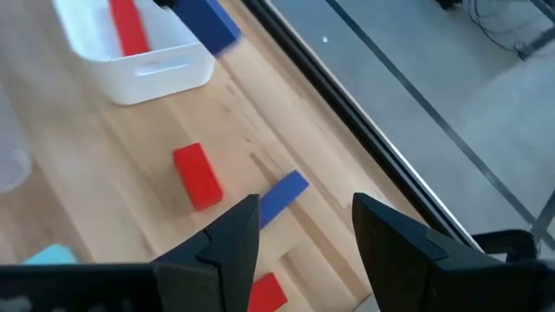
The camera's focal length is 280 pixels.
- Determine whether the purple block is within 0.46 m of the end-effector fingertips. Write 1 for yes and 0 for no.
- 1
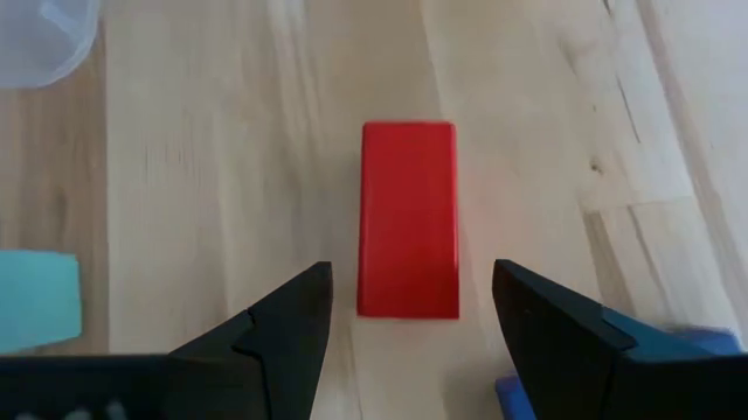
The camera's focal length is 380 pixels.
- Determine whether the red bar @ (408, 218) is within 0.03 m of the end-effector fingertips. Write 1 for yes and 0 for no.
- 1
